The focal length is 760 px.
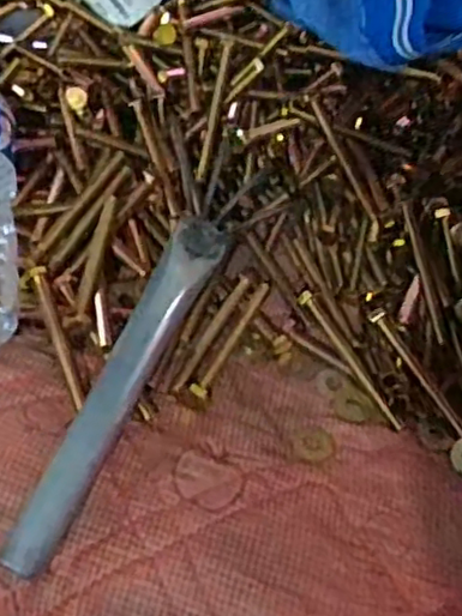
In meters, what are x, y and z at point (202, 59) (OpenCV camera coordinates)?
(-0.021, -0.183, 0.543)

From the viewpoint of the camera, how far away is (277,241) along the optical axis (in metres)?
0.557

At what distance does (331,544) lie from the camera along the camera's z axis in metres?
0.398

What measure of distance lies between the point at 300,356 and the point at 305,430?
0.060 meters

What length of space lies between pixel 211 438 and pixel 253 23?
1.077 ft

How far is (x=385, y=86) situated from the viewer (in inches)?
22.77

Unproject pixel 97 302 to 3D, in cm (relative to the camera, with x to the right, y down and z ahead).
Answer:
(-8.1, -0.4, 46.4)

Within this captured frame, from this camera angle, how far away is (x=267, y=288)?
0.500 m

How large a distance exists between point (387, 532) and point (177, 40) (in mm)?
367

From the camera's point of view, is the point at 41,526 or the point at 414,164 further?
the point at 414,164

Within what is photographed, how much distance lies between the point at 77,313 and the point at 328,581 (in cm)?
20.0

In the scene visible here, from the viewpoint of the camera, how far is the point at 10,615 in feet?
1.279

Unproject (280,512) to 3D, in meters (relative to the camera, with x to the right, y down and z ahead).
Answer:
(0.026, 0.106, 0.405)

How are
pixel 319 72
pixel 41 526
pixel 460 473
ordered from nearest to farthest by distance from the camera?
pixel 41 526
pixel 460 473
pixel 319 72

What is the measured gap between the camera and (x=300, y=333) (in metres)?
0.496

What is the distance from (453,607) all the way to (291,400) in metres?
0.140

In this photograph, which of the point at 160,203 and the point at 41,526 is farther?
the point at 160,203

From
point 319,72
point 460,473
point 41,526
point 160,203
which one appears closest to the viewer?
point 41,526

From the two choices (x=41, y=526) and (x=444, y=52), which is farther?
(x=444, y=52)

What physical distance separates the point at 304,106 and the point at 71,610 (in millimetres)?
357

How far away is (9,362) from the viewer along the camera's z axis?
0.448 metres

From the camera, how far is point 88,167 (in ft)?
1.768

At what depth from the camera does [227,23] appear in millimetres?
571
